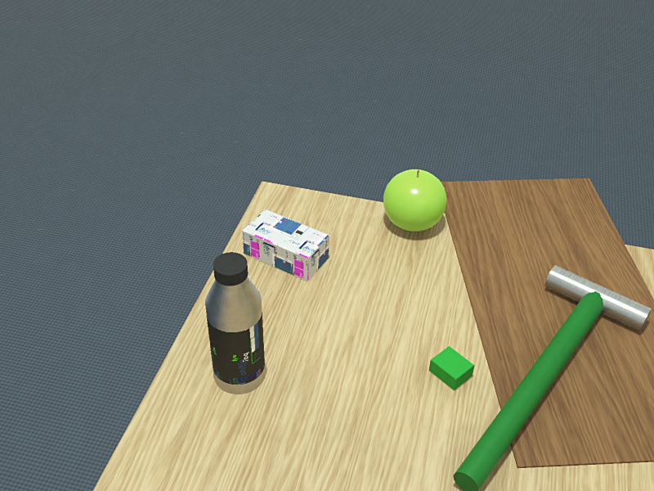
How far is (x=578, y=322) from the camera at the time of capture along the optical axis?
2.655 ft

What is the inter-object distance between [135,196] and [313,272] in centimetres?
160.4

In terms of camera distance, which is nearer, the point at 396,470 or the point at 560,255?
the point at 396,470

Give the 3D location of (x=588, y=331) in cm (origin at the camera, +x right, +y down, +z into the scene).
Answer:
(27.4, 9.0, 81.7)

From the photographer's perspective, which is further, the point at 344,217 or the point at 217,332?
the point at 344,217

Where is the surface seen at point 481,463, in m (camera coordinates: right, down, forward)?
(0.135, 0.190, 0.680)

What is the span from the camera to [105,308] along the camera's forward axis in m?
2.023

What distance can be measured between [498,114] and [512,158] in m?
0.268

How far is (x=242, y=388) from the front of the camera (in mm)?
760

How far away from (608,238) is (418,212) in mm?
242

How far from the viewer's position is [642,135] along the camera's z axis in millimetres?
2692

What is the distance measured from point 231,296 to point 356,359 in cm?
17.6

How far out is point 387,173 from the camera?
2494 mm

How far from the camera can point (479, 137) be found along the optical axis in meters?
2.665

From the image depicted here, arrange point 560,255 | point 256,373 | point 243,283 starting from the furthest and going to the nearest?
1. point 560,255
2. point 256,373
3. point 243,283

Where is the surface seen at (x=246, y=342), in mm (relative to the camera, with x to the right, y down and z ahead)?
(-74, 90, 719)

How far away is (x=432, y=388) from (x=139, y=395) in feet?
3.908

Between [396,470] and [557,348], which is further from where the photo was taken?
[557,348]

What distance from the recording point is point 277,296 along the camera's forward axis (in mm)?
868

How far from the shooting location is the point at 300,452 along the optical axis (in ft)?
2.350

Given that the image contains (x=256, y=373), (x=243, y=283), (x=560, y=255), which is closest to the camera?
(x=243, y=283)

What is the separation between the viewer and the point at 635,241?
2.265 m

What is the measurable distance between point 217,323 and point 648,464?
415mm
